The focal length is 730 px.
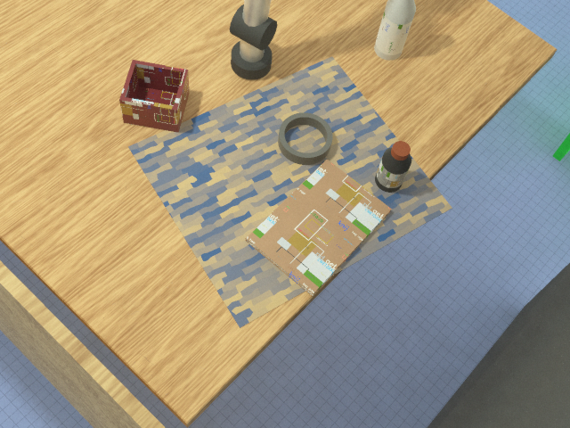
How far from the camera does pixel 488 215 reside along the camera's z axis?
231.3cm

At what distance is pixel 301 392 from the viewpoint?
78.73 inches

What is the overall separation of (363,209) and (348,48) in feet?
1.182

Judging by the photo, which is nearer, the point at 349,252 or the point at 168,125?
the point at 349,252

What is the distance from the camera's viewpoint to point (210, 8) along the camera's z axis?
144.1cm

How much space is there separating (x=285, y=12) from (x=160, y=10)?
243 millimetres

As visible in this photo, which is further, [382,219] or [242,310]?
[382,219]

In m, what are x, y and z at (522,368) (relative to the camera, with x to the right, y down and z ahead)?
(0.369, 0.241, 1.133)

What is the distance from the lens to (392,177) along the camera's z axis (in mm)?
1234

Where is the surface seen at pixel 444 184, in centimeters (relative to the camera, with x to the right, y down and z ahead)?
(51.5, -9.6, 235.4)

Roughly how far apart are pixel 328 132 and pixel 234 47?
24.1cm

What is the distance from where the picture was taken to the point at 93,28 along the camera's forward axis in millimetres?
1393

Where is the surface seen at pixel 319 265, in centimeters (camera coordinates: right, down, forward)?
(5.6, 8.3, 118.9)

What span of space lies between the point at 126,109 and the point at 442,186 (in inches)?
52.74

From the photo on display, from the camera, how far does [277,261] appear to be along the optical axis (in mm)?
1185

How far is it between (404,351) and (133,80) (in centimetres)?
117.8

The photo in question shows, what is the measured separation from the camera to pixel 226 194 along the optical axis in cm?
124.8

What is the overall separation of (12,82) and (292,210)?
0.553 meters

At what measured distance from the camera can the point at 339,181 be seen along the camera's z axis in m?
1.266

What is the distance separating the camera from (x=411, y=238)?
2.250m
